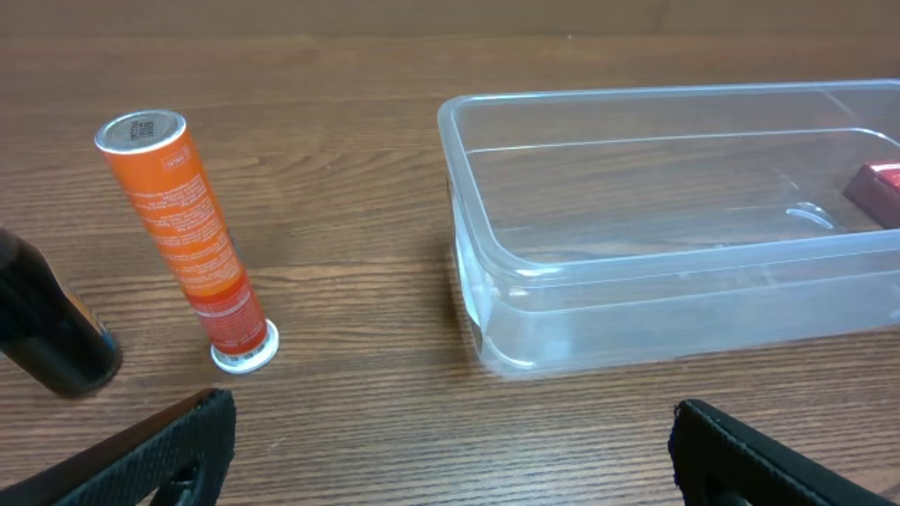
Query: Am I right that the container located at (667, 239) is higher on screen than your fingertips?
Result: yes
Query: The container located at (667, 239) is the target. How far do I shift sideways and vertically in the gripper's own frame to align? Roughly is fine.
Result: right by 15 cm, down by 6 cm
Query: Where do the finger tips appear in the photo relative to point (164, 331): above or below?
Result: below
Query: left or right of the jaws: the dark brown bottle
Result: left
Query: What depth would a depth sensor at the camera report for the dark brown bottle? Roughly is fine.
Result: 20 cm
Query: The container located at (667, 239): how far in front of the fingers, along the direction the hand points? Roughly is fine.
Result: 23 cm
